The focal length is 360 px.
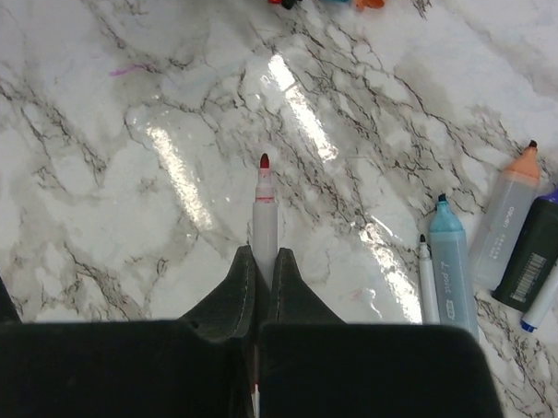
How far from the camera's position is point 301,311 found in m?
0.083

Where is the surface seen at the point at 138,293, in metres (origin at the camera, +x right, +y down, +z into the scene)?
(-0.106, 0.064, 0.274)

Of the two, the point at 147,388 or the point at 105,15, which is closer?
the point at 147,388

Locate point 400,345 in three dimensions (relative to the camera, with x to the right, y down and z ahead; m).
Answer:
(0.011, 0.012, 0.032)

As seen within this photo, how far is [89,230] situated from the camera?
0.279 meters

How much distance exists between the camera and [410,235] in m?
0.253

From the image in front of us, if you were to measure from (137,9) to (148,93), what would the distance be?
66 millimetres

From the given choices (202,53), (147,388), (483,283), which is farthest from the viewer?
(202,53)

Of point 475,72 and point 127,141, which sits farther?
point 127,141

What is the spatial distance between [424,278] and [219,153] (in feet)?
0.559

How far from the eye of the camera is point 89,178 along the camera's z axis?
279 mm

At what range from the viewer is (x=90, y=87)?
0.918 feet

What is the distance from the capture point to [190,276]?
0.270 m

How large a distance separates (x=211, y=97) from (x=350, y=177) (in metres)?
0.118

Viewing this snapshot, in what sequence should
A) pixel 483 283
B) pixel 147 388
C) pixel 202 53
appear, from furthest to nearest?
1. pixel 202 53
2. pixel 483 283
3. pixel 147 388

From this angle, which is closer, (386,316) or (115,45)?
(386,316)

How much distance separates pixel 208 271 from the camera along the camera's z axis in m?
0.268

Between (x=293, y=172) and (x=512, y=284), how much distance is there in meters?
0.164

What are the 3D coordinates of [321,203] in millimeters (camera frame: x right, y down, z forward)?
(30, -4, 260)

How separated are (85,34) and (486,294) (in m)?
0.354

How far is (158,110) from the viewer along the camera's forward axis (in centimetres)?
27.4

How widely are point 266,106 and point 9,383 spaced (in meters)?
0.250

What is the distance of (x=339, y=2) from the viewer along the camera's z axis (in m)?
0.259
